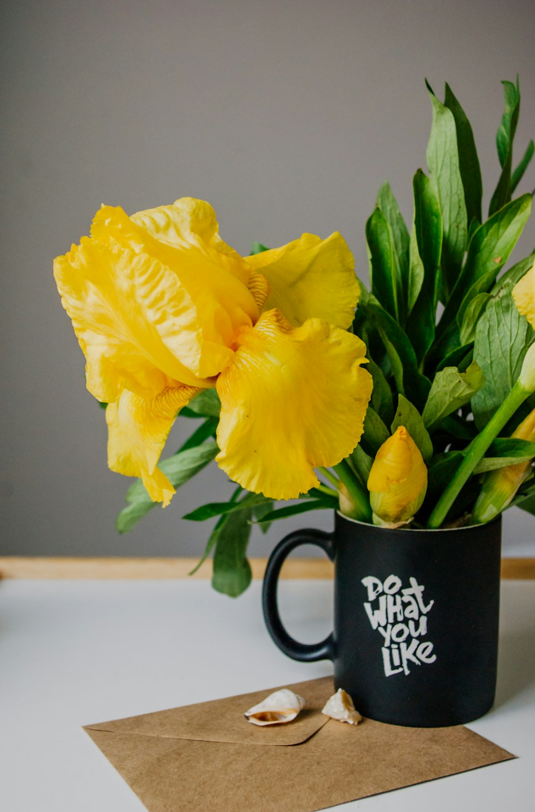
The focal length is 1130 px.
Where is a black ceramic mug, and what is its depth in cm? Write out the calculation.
Position in the image: (406, 619)
Opposite edges: (287, 536), (495, 682)
Apparent size = √((495 − 287)² + (682 − 536)²) = 254 px
Actual size ≈ 12.2 cm
Distance = focal length × actual size ÷ apparent size = 1130 × 12.2 ÷ 254 = 54.3 cm
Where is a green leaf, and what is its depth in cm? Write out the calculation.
Position in the image: (448, 188)
Opposite edges: (428, 86), (453, 286)
Apparent size = √((453 − 428)² + (286 − 86)²) = 202 px
Actual size ≈ 10.2 cm
Distance = focal length × actual size ÷ apparent size = 1130 × 10.2 ÷ 202 = 57.1 cm
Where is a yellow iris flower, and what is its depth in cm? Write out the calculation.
Position in the image: (218, 341)
Opposite edges: (67, 253), (361, 431)
Apparent size = √((361 − 67)² + (431 − 253)²) = 344 px
Actual size ≈ 14.5 cm
Distance = focal length × actual size ÷ apparent size = 1130 × 14.5 ÷ 344 = 47.6 cm
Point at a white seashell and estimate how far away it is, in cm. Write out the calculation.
Position in the image: (276, 708)
Opposite edges: (247, 718), (304, 699)
Apparent size = √((304 − 247)² + (718 − 699)²) = 60 px
Actual size ≈ 3.0 cm
Distance = focal length × actual size ÷ apparent size = 1130 × 3.0 ÷ 60 = 56.5 cm
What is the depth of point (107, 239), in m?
0.46
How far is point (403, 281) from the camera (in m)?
0.59
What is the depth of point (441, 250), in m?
0.57
